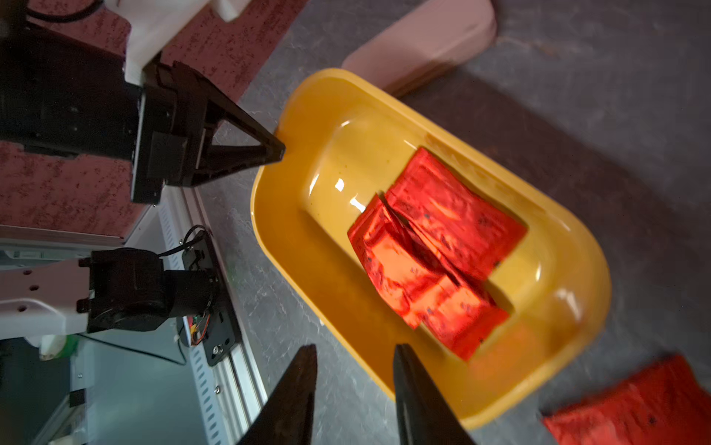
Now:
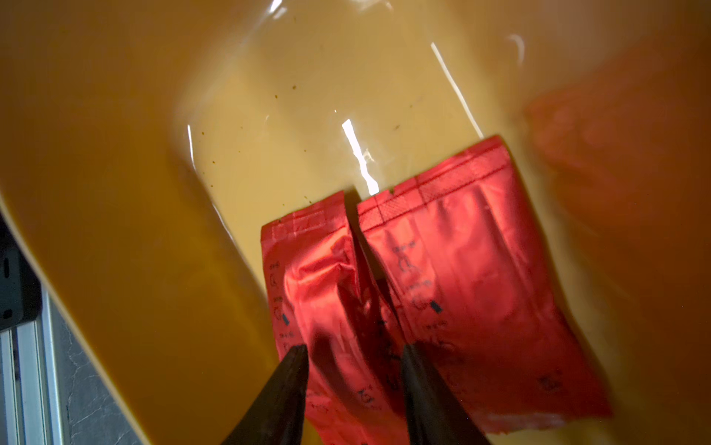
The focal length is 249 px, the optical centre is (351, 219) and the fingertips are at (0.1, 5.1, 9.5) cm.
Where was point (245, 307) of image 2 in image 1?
[340, 270]
